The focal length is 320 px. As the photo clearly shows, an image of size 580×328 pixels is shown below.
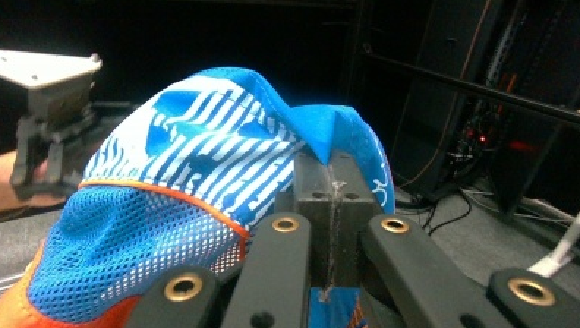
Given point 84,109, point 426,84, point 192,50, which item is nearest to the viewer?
point 84,109

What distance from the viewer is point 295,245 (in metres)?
0.07

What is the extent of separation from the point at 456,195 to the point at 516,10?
3.434 feet

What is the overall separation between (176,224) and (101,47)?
114.6 cm

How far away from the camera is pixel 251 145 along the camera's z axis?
0.378 feet

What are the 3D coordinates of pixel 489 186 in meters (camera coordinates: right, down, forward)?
(1.196, 0.136, 1.896)

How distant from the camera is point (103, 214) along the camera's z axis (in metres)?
0.09

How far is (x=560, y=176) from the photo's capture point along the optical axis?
1.62 meters

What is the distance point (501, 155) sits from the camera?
5.828ft

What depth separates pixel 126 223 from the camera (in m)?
0.09

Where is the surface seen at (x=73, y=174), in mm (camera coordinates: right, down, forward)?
(-179, 9, 262)

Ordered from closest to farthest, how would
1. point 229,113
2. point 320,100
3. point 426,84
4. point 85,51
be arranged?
point 229,113 < point 85,51 < point 426,84 < point 320,100

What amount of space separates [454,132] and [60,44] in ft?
5.07

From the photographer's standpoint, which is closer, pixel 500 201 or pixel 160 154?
pixel 160 154

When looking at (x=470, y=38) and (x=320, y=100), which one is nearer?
(x=470, y=38)

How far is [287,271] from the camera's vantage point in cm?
6.0

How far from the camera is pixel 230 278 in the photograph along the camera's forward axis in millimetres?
67

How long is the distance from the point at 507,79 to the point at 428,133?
29.26 inches

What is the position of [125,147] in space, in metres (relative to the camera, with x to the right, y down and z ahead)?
(-0.055, -0.006, 0.106)

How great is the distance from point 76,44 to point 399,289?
1203 mm

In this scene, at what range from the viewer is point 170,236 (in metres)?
0.10

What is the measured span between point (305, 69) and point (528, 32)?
121.7cm

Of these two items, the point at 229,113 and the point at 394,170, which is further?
the point at 394,170
